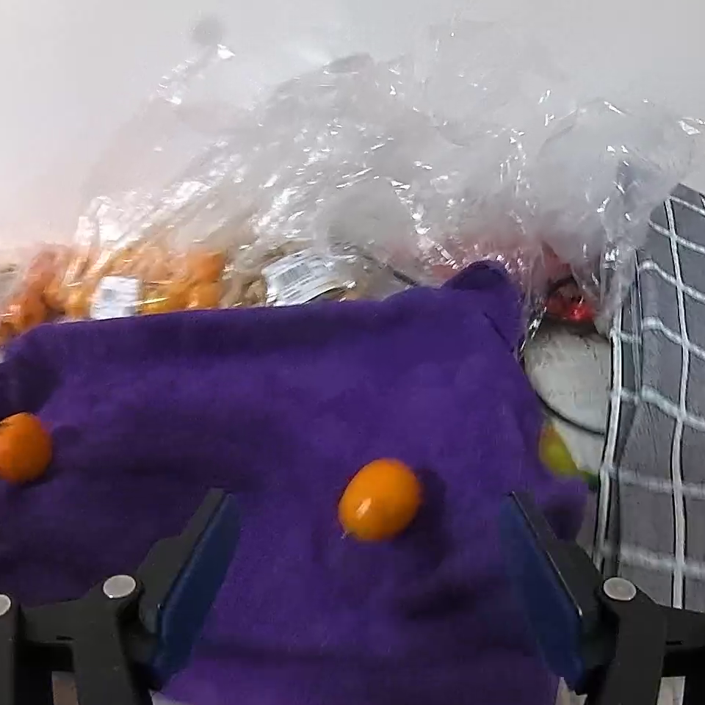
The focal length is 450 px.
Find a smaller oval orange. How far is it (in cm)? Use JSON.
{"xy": [378, 497], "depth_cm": 18.2}
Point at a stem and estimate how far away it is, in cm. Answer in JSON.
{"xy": [1, 422], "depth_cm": 21.6}
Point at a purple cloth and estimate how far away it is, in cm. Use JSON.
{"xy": [270, 438], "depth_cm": 23.9}
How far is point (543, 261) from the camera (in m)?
0.26
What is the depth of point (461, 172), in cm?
26.0
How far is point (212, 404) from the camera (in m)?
0.26
